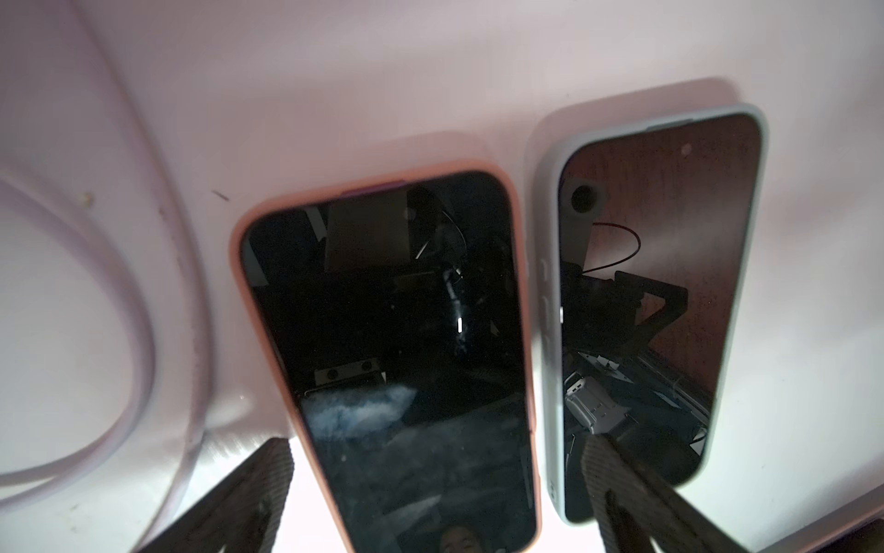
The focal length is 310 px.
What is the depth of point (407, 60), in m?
0.077
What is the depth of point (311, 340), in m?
0.091
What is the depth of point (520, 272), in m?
0.096
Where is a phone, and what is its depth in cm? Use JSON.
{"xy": [379, 269], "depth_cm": 8.9}
